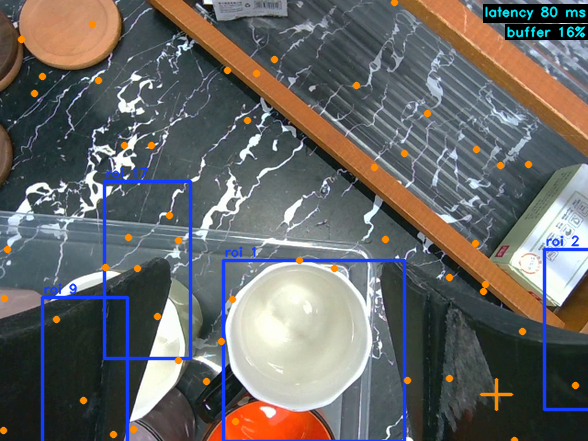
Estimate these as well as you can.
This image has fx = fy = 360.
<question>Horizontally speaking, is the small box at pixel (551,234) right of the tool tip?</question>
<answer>yes</answer>
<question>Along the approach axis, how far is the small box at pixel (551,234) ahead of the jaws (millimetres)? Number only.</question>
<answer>95</answer>
